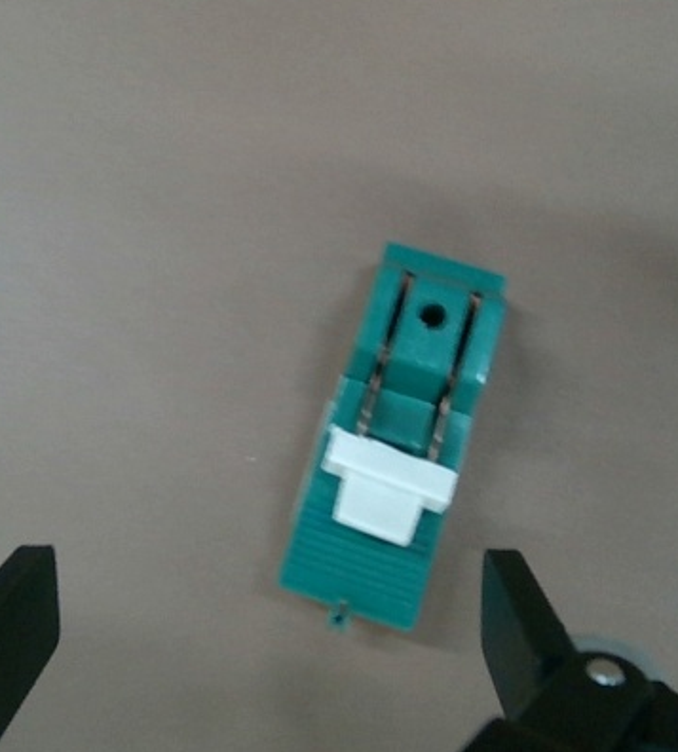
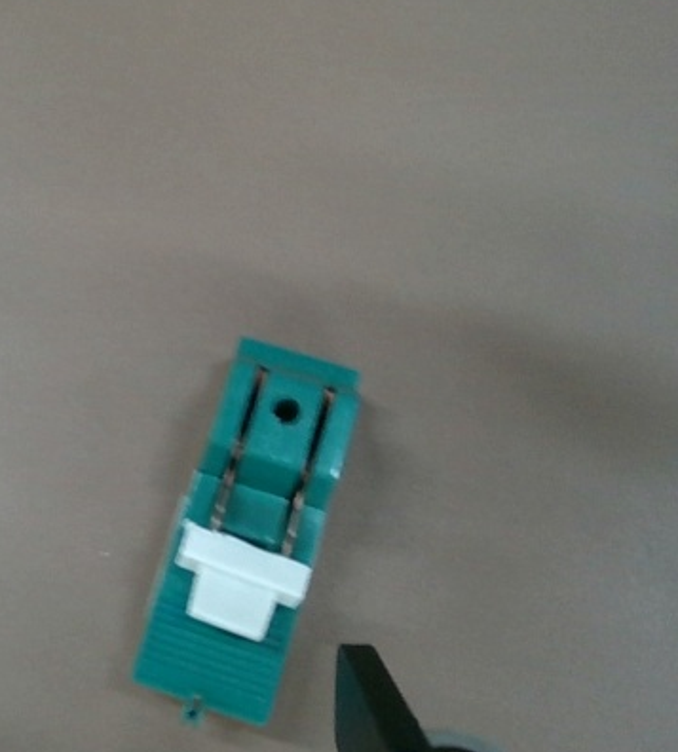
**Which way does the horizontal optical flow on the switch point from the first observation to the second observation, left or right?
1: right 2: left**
2

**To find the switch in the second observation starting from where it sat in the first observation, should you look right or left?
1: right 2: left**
2

